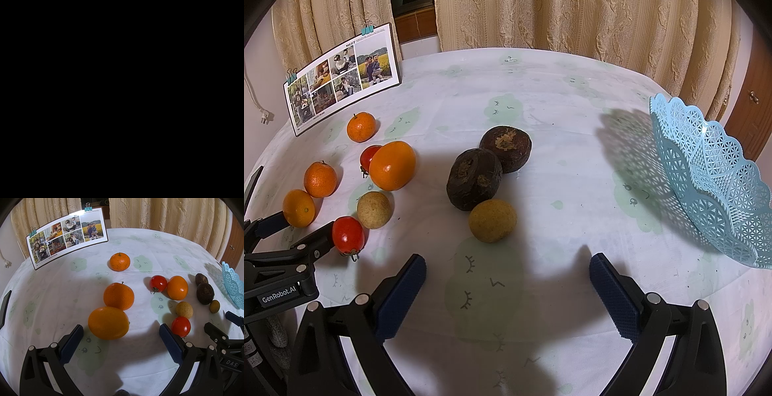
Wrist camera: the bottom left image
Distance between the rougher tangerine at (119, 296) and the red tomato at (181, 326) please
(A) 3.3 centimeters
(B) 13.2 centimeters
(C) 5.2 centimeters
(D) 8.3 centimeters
(D) 8.3 centimeters
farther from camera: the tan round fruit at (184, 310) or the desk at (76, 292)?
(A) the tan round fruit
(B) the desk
(B) the desk
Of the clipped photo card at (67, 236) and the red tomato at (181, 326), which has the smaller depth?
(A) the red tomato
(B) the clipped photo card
(A) the red tomato
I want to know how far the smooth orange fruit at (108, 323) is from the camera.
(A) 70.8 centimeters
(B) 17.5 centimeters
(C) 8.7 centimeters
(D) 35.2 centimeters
(C) 8.7 centimeters
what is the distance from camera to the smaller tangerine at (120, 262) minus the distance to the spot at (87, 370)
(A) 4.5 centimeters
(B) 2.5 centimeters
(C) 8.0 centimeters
(C) 8.0 centimeters
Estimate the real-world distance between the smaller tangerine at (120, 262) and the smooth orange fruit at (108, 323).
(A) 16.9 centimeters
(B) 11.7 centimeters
(B) 11.7 centimeters
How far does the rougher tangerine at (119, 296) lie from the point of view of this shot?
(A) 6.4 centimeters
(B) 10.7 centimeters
(B) 10.7 centimeters
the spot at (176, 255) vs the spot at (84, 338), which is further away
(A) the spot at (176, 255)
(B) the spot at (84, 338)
(A) the spot at (176, 255)
